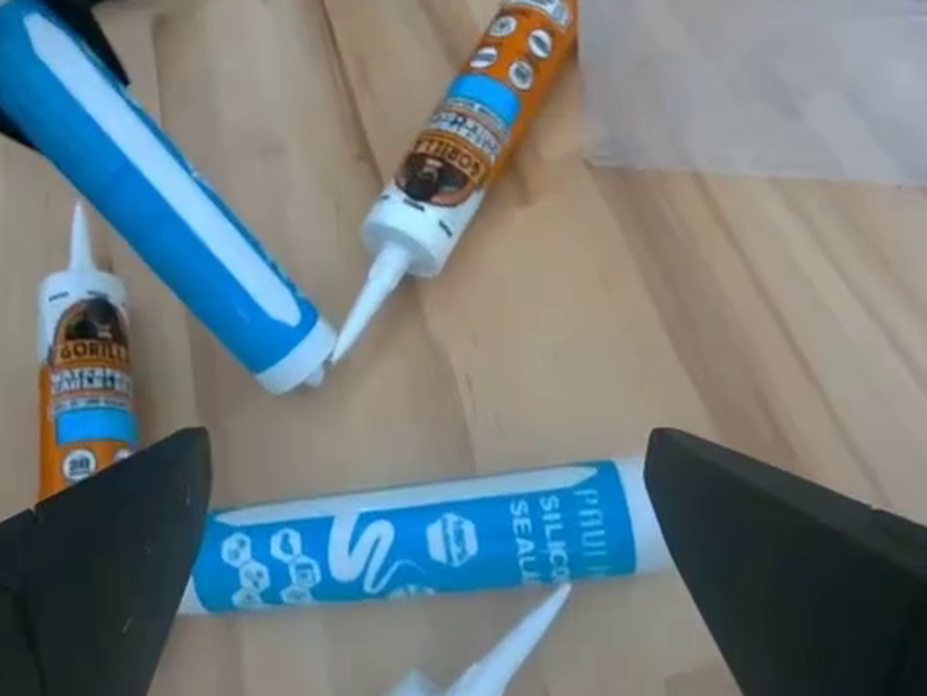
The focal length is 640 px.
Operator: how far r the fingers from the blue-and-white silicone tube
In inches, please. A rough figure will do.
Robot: Roughly 6 inches
